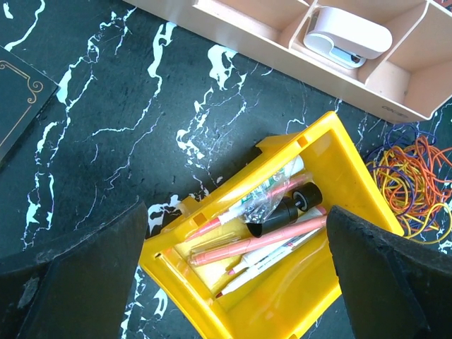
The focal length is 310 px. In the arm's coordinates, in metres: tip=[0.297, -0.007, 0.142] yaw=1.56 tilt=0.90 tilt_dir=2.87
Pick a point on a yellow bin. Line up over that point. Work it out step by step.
Yellow bin: pixel (274, 307)
Where the gripper would land: (208, 197)
Error right in the image ≈ 0.063 m
Error up in the image ≈ -0.095 m
Image right, in the arm's axes = (cos(yaw), sin(yaw)) = (cos(1.56), sin(1.56)) = (0.011, 1.000)
Image up, in the arm's axes = (-sin(yaw), cos(yaw)) = (-1.000, 0.011)
Move = error right × image right + error up × image up = 0.063 × (0.011, 1.000) + (-0.095) × (-1.000, 0.011) = (0.096, 0.062) m
Target = tip + move = (0.297, -0.007) + (0.096, 0.062) = (0.393, 0.055) m
Length of the move = √(0.096² + 0.062²) = 0.114 m
Already lined up (within 0.02 m)? 0.114 ≥ 0.02, so no
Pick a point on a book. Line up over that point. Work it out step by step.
Book: pixel (0, 92)
Where the gripper would land: (208, 197)
Error right in the image ≈ -0.139 m
Error up in the image ≈ 0.073 m
Image right, in the arm's axes = (cos(yaw), sin(yaw)) = (cos(1.56), sin(1.56)) = (0.011, 1.000)
Image up, in the arm's axes = (-sin(yaw), cos(yaw)) = (-1.000, 0.011)
Move = error right × image right + error up × image up = -0.139 × (0.011, 1.000) + 0.073 × (-1.000, 0.011) = (-0.075, -0.138) m
Target = tip + move = (0.297, -0.007) + (-0.075, -0.138) = (0.222, -0.145) m
Length of the move = √((-0.075)² + (-0.138)²) = 0.157 m
Already lined up (within 0.02 m)? 0.157 ≥ 0.02, so no
